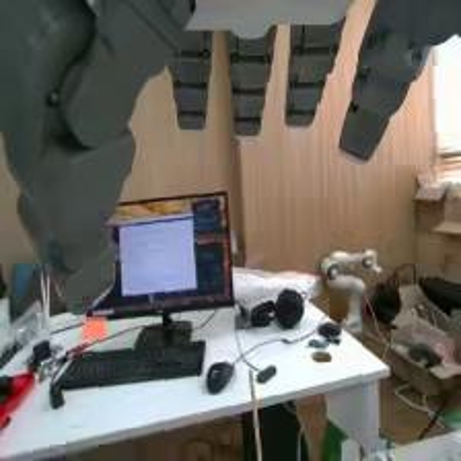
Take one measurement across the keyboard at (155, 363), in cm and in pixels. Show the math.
Actual span: about 41.9 cm
Opposite edges: (67, 372), (203, 359)
Span in the image = sqrt((203 - 67)^2 + (372 - 359)^2) = 137 px
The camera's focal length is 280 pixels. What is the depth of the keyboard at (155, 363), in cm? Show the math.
Distance = focal length * actual span / span in the image = 280 * 41.9 / 137 = 85.6 cm
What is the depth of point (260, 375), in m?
0.779
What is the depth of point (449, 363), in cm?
177.0
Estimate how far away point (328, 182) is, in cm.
268.1
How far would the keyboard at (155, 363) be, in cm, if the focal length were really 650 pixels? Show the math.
Distance = focal length * actual span / span in the image = 650 * 41.9 / 137 = 198.8 cm
